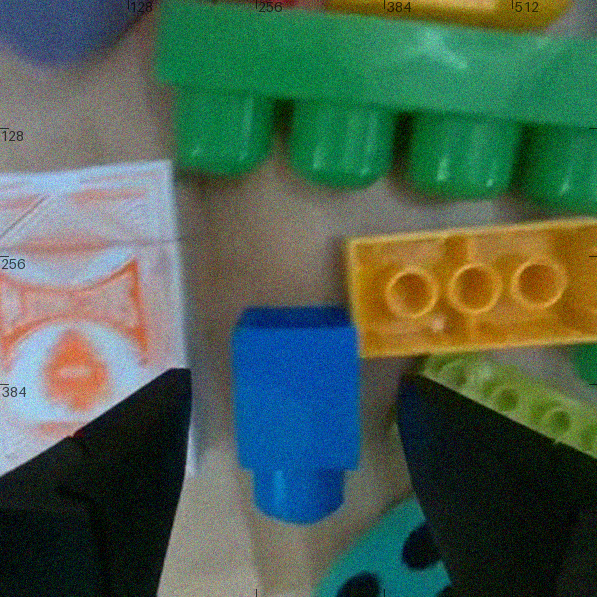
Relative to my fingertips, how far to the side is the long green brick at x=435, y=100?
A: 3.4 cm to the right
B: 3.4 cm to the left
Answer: A
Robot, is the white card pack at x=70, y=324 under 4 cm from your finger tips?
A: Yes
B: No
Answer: B
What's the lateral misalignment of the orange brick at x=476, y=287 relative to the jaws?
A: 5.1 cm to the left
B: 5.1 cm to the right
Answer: B
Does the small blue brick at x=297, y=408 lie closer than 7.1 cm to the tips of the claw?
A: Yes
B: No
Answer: A
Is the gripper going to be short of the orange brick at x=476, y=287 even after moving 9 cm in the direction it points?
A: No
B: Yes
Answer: A
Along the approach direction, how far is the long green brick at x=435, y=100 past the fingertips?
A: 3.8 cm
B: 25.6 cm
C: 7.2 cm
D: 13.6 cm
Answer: A
